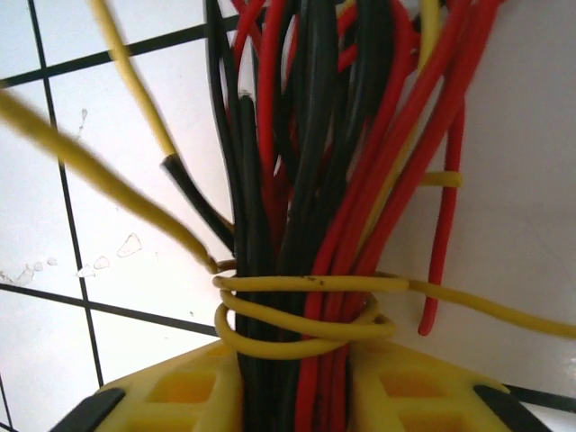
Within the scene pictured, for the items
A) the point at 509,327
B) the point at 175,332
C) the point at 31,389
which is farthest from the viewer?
the point at 31,389

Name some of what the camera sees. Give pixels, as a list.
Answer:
- cables (315, 136)

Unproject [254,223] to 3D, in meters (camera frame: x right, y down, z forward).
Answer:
(-0.007, 0.001, 0.069)

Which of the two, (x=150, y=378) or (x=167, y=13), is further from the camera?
(x=167, y=13)

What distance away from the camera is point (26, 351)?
0.643 ft

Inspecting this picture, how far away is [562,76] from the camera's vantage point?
0.236 feet

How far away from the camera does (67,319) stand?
0.563 feet

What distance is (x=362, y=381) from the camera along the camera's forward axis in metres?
0.07

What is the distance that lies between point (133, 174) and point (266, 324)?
0.09 metres

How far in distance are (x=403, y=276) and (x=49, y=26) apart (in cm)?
15.7

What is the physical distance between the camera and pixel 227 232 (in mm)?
84

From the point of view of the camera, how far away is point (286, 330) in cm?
6.7

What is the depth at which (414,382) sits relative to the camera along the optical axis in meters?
0.07

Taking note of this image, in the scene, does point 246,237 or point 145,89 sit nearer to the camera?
point 246,237

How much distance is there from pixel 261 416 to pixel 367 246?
0.131 ft

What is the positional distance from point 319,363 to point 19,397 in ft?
0.77

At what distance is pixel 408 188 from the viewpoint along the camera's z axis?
0.208 ft

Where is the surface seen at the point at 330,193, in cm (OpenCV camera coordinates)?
(0.8, -0.5, 6.4)
